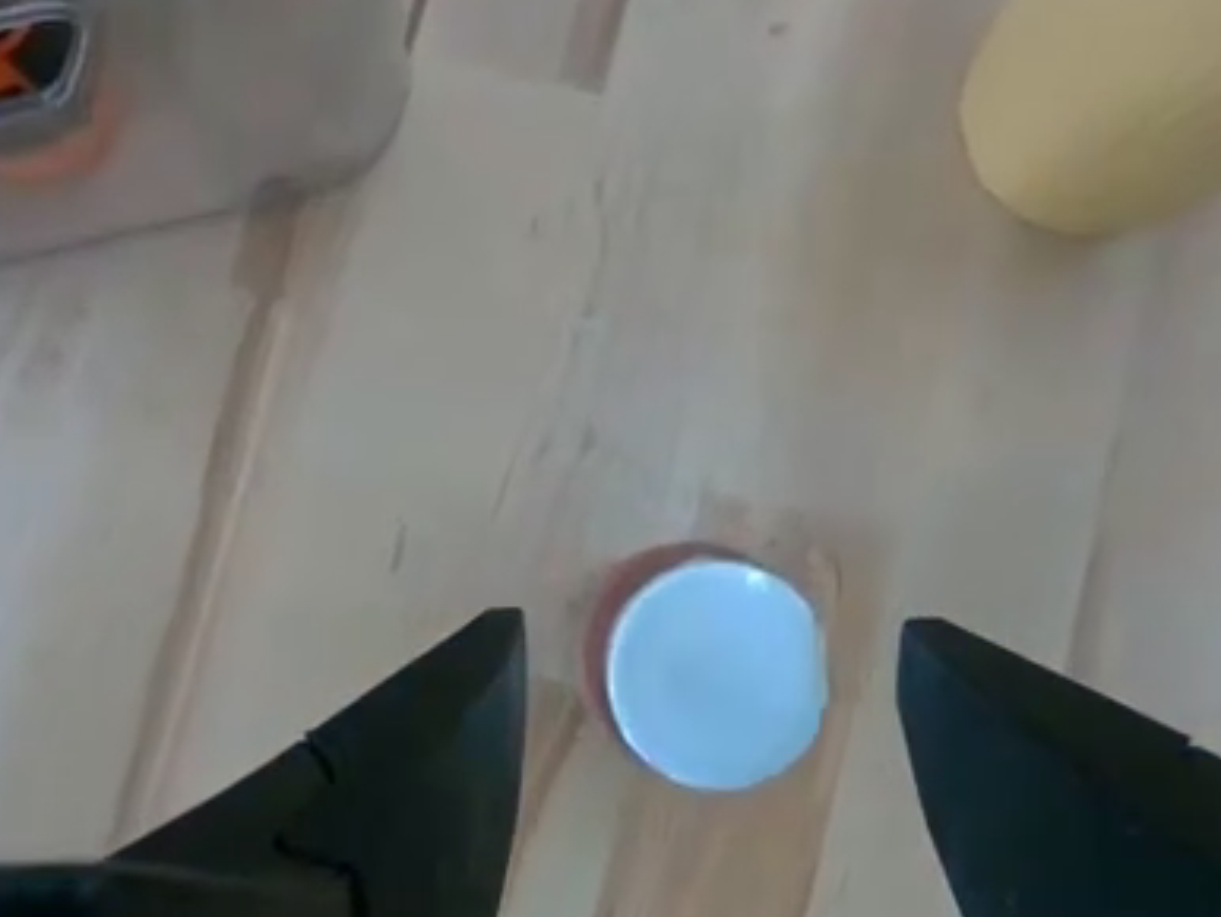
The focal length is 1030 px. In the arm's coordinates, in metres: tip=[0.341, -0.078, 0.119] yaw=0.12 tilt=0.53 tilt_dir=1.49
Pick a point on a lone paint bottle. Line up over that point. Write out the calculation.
Lone paint bottle: pixel (713, 668)
Spot straight below the gripper: (698, 656)
Offset right in the picture ≈ 0.002 m
Offset up in the picture ≈ -0.001 m
Picture right, in the arm's axes = (cos(yaw), sin(yaw)) = (cos(0.12), sin(0.12)) = (0.993, 0.120)
Picture up, in the arm's axes = (-sin(yaw), cos(yaw)) = (-0.120, 0.993)
Move = offset right * picture right + offset up * picture up = 0.002 * (0.993, 0.120) + (-0.001) * (-0.120, 0.993) = (0.002, -0.001) m
Goal = tip + move = (0.341, -0.078) + (0.002, -0.001) = (0.343, -0.079) m
Distance to move = sqrt(0.002^2 + (-0.001)^2) = 0.002 m
Lined up before moving (within 0.02 m)? 0.002 < 0.02, so yes
